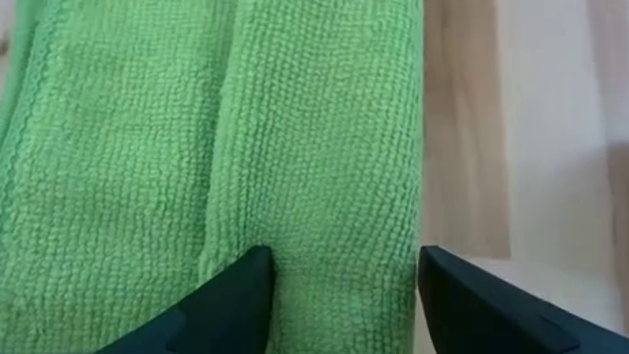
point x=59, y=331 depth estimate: 0.095 metres
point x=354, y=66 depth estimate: 0.111 metres
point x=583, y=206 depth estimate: 0.125 metres
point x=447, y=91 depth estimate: 0.128 metres
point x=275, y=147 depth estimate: 0.109 metres
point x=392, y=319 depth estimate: 0.098 metres
